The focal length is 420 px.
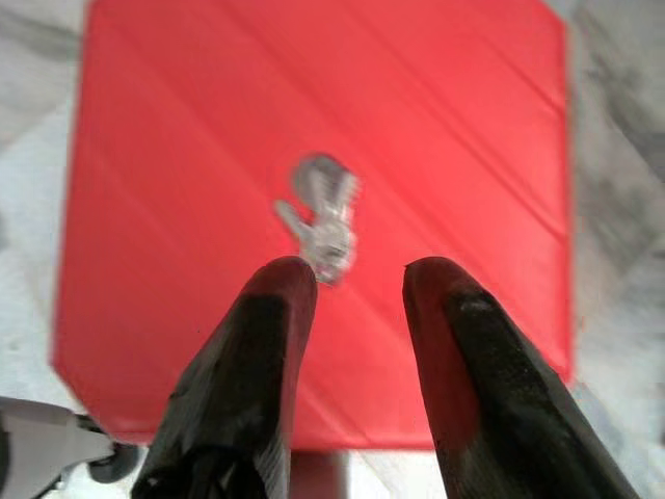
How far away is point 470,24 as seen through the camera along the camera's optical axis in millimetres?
223

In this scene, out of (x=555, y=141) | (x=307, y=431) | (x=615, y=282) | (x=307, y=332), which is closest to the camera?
(x=307, y=332)

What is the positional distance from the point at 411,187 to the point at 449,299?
0.451 ft

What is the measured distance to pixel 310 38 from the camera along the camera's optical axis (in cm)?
21.7

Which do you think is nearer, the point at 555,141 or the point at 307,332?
the point at 307,332

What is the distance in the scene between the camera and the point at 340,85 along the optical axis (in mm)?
213

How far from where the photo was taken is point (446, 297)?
73mm

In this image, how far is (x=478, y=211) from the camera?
203mm

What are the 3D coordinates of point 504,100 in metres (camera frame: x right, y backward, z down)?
(0.094, -0.217, -0.079)

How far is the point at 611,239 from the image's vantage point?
0.667 metres

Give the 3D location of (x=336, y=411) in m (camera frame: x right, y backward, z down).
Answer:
(0.005, -0.190, 0.074)

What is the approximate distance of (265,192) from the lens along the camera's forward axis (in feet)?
0.675

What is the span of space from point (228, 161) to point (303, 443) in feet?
0.460

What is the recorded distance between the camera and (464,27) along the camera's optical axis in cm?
22.3

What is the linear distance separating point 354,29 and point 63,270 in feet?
0.617

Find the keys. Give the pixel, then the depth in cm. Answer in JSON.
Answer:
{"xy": [323, 218], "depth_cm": 20.1}

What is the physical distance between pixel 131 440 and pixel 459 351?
0.185 m

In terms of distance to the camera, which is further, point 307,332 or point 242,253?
point 242,253

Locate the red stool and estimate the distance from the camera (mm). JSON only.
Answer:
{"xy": [207, 157], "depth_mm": 208}
